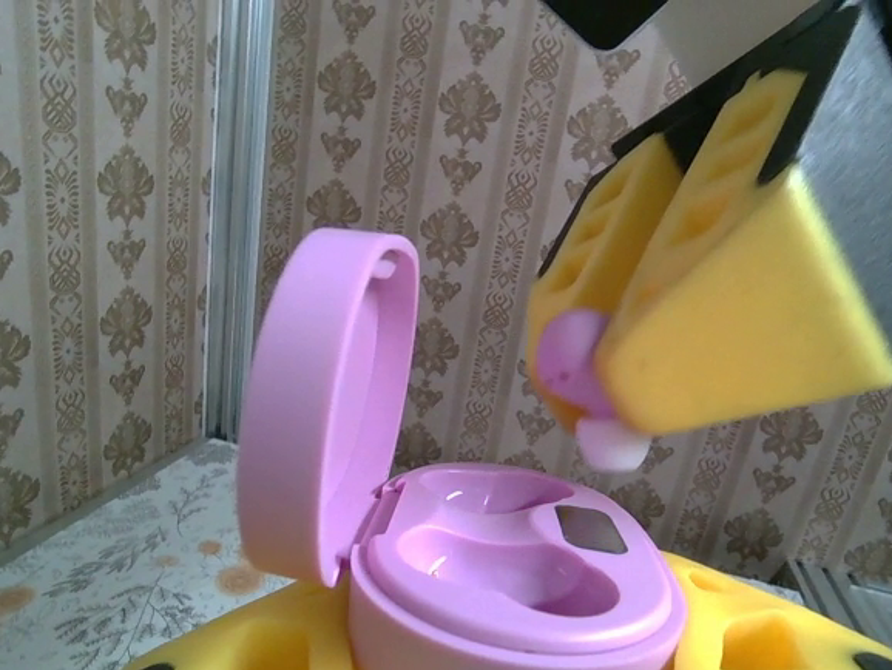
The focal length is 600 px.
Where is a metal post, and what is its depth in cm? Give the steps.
Pixel: (232, 199)
Endpoints: (211, 219), (260, 221)
Size in the image = √((260 - 211)² + (221 - 219)²) = 49 px
Real size ≈ 5.4 cm
Depth = focal length × real size / size in the image = 600 × 5.4 / 49 = 66.1 cm
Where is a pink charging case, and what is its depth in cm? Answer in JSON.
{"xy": [517, 618], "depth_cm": 5.6}
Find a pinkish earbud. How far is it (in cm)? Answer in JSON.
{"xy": [587, 386], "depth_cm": 9.5}
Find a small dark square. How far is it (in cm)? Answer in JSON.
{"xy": [591, 530], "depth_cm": 8.1}
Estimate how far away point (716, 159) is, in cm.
9.7
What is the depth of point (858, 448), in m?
0.662
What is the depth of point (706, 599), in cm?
7.2
